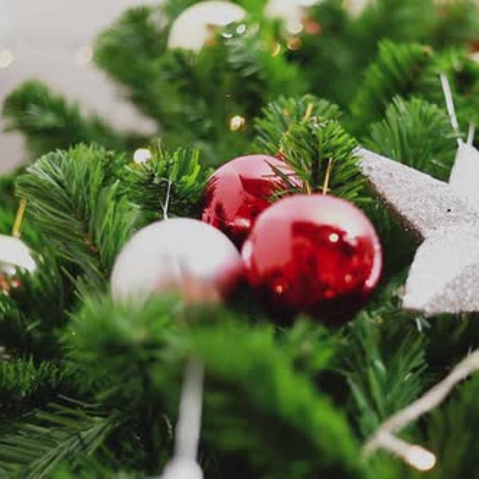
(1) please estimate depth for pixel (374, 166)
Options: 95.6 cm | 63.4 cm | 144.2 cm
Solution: 63.4 cm
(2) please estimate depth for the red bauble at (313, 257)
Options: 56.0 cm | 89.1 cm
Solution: 56.0 cm
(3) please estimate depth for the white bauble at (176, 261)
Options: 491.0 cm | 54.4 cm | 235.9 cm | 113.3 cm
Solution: 54.4 cm
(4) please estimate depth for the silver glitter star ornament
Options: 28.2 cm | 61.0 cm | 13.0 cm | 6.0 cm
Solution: 61.0 cm
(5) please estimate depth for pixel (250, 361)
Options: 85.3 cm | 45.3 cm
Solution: 45.3 cm
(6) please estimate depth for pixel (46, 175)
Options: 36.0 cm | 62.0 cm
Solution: 62.0 cm
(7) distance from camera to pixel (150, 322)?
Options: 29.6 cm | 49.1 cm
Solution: 49.1 cm
